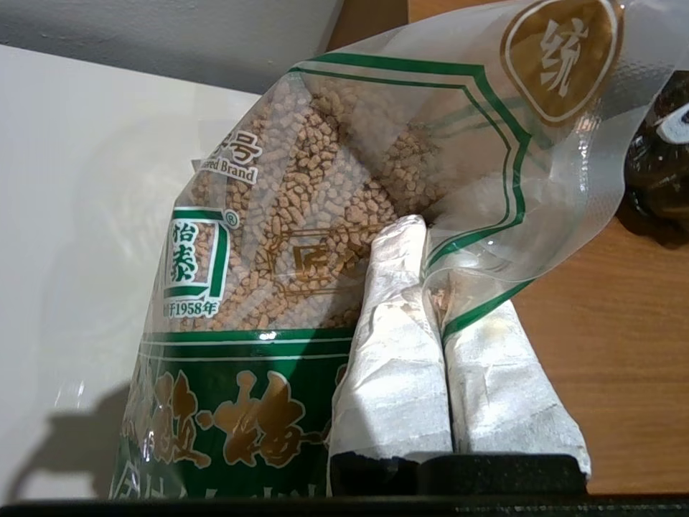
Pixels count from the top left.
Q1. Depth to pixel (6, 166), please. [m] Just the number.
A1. 0.227

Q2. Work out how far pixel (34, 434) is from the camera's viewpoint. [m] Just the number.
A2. 0.203

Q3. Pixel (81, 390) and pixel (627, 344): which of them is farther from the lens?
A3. pixel (81, 390)

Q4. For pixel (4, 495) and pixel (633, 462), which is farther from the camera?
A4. pixel (4, 495)

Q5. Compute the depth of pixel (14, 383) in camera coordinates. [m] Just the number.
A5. 0.206

